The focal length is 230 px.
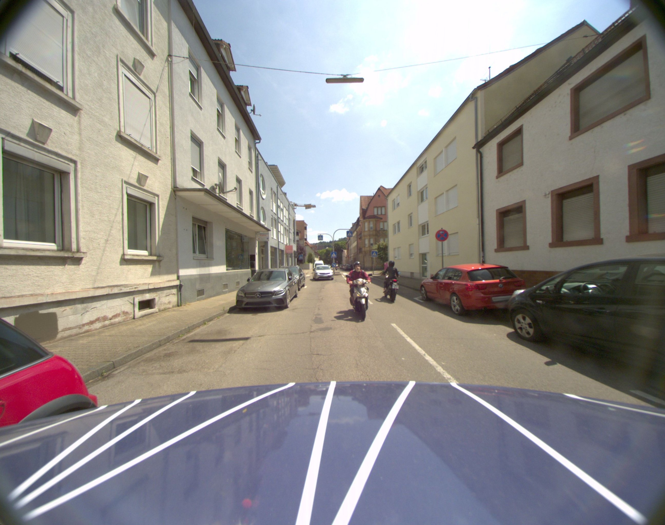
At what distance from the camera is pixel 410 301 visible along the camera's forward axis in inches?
390

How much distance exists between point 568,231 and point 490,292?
3740mm

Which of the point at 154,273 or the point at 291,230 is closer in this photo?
the point at 154,273

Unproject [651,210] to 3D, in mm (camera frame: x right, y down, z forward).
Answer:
(7226, -1244, 5314)

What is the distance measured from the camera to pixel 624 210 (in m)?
5.66

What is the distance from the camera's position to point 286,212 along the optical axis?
104 ft

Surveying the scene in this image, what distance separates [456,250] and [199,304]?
1357 centimetres

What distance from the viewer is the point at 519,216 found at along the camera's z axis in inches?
355

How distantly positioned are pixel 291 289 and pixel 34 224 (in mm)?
6711

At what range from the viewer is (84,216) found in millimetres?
5196

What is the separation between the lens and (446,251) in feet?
48.2

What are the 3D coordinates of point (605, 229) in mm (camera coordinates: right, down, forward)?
(7027, -919, 6033)

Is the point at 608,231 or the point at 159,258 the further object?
the point at 159,258

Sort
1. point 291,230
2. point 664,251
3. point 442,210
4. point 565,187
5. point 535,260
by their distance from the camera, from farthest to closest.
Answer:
point 291,230
point 442,210
point 535,260
point 565,187
point 664,251

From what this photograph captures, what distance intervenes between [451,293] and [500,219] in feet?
17.0

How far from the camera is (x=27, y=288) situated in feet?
13.7

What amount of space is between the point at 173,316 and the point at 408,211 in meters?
19.7

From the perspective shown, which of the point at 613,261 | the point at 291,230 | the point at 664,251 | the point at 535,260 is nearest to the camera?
the point at 664,251

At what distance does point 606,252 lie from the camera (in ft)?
19.8

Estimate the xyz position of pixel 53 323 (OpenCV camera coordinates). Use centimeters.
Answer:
(-569, 118, 473)

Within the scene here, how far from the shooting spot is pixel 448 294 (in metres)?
7.24

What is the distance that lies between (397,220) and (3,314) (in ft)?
82.9

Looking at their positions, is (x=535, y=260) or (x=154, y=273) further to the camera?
(x=535, y=260)
